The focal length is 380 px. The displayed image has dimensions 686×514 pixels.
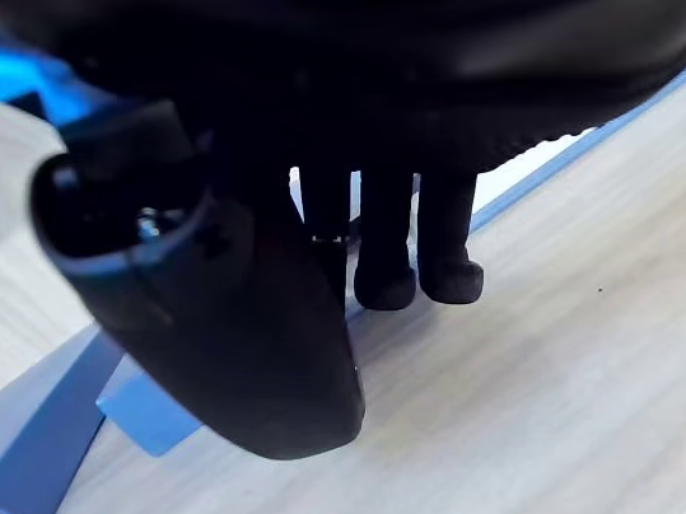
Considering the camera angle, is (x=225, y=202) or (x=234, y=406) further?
(x=234, y=406)

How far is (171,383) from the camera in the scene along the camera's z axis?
6.8 centimetres

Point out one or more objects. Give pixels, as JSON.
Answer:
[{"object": "blue folder", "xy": [49, 443]}]

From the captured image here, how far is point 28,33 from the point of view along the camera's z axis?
4.8cm

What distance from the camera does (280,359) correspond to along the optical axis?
70 millimetres

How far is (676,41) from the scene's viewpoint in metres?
0.05

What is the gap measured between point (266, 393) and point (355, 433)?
1.38 inches

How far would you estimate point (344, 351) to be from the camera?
0.280 ft

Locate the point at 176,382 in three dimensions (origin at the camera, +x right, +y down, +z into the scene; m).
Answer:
(-0.029, 0.022, 0.068)

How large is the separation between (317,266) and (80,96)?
42 millimetres

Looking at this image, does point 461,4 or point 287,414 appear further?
point 287,414

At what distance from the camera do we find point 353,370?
91 millimetres

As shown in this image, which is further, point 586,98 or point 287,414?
point 287,414

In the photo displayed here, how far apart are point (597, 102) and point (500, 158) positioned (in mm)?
16

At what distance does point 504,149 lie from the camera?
6.4cm

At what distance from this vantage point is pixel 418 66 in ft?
0.16

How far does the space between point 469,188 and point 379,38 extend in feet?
0.25

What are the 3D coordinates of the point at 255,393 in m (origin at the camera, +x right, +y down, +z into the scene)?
(-0.016, 0.026, 0.073)
